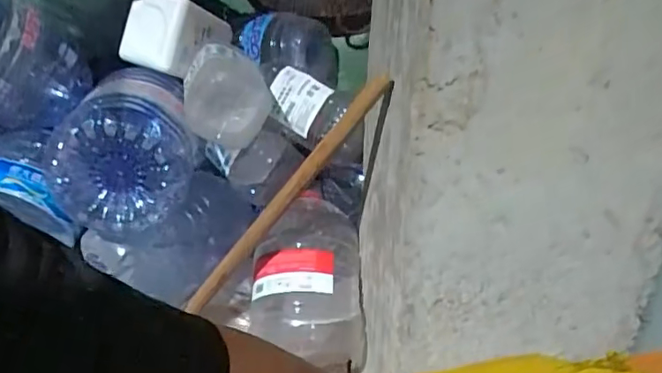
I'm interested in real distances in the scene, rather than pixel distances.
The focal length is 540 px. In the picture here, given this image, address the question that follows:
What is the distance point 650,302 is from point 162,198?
935 millimetres

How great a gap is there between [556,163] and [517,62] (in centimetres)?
19.3

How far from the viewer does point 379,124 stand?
105.1cm

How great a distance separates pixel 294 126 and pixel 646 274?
2.468 feet

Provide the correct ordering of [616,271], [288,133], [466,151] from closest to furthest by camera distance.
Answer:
1. [466,151]
2. [616,271]
3. [288,133]

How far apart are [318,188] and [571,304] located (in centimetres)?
61.3

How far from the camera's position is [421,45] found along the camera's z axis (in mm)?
807

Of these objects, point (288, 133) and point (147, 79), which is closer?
point (147, 79)

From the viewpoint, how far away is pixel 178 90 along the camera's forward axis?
42.32 inches

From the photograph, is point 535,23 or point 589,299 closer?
point 535,23

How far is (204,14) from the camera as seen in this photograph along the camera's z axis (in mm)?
1178

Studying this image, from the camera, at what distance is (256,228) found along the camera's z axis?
1048 mm

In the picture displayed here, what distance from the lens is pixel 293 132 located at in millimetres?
1195

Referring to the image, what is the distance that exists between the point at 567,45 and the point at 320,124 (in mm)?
521

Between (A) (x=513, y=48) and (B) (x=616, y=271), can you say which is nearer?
(A) (x=513, y=48)

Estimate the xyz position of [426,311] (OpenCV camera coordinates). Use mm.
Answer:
(167, 218, 950)

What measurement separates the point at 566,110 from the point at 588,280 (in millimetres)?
341

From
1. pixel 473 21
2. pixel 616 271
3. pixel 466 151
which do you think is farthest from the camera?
pixel 616 271

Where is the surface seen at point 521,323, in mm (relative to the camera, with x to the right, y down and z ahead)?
(352, 254, 1006)

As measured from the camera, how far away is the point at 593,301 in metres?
1.026

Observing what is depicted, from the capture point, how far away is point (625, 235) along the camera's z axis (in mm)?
988

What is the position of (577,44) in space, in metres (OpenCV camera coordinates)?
(0.376, -0.216, 0.827)

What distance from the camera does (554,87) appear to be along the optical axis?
850 millimetres
